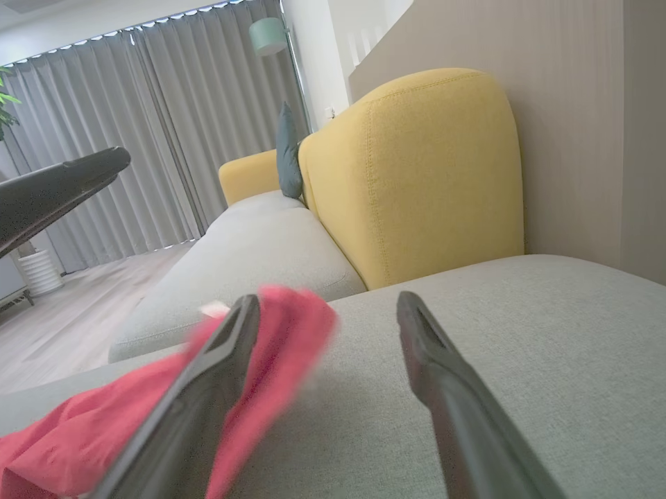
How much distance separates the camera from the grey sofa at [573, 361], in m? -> about 0.285 m
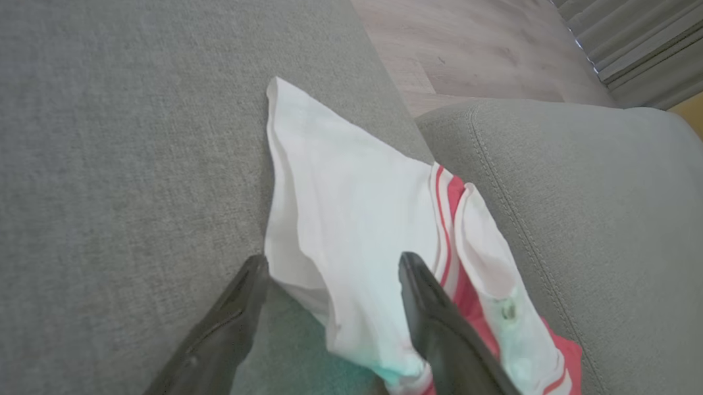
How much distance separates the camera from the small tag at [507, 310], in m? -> about 0.134 m
